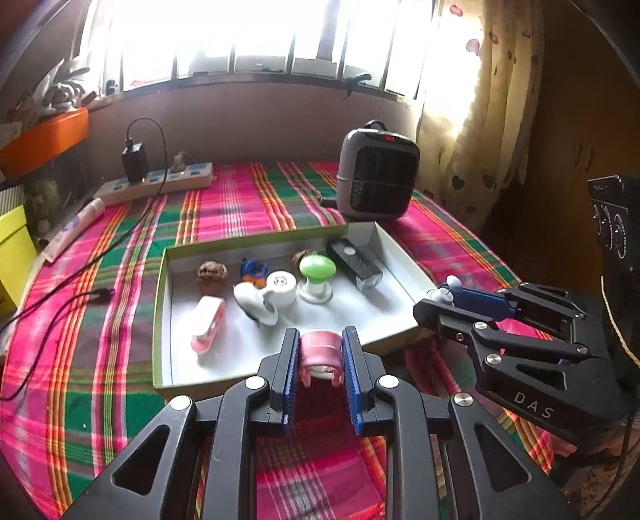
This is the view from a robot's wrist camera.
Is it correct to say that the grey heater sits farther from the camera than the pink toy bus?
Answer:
yes
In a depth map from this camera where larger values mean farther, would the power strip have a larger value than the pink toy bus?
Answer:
yes
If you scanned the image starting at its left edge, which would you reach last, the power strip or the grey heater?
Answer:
the grey heater
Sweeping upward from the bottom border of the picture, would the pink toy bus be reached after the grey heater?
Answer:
no
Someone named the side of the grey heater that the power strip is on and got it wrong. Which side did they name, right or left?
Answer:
right
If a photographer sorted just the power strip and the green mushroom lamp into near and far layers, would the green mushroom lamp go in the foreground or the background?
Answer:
the foreground
